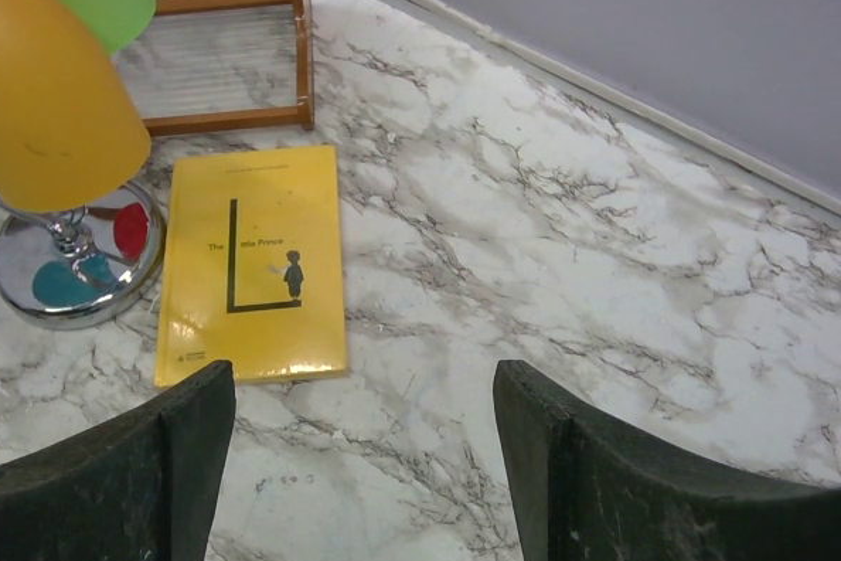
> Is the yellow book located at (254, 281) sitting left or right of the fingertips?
Left.
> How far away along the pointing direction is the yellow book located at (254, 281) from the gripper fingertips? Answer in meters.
0.223 meters.
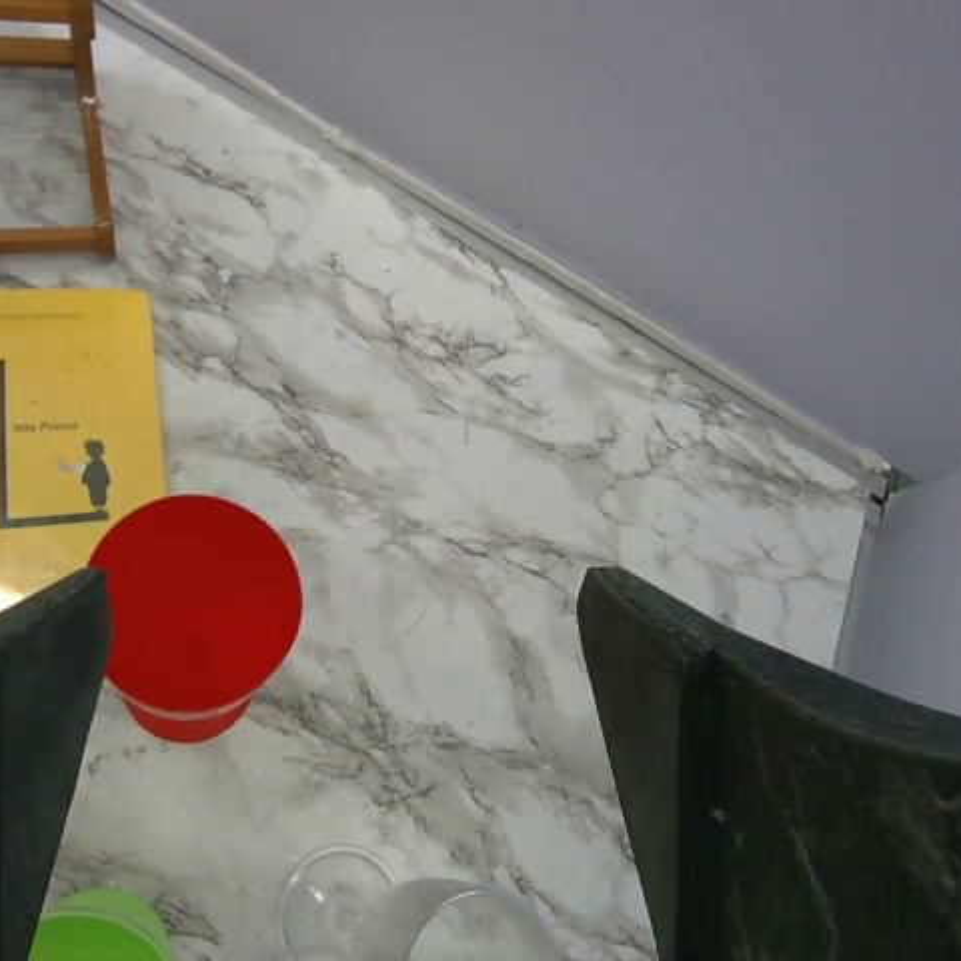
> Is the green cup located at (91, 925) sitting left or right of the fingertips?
Left.
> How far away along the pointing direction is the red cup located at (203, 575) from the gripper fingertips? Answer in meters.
0.084 meters.
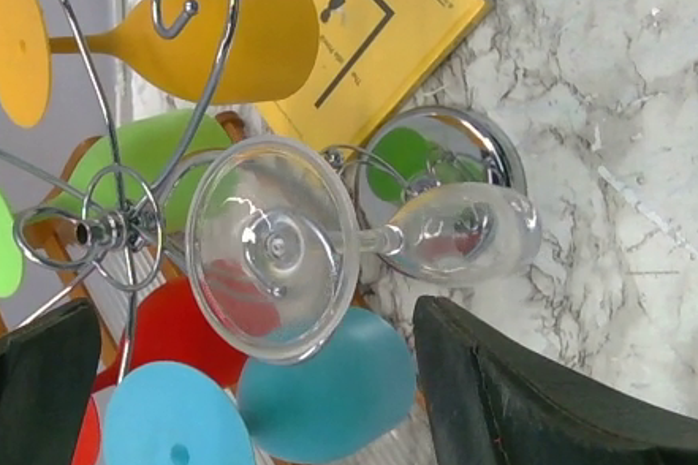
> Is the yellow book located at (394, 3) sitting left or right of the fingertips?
Right.
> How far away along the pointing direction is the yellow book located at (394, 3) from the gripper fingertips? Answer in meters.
0.395 meters.
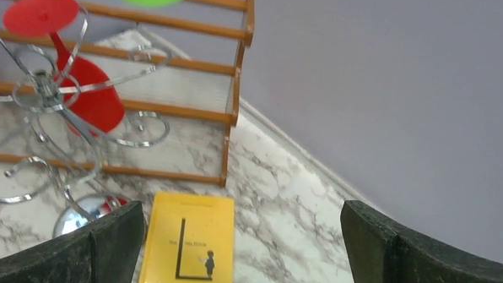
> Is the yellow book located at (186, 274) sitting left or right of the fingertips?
Left.
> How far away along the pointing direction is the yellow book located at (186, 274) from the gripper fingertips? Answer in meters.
0.129 meters.
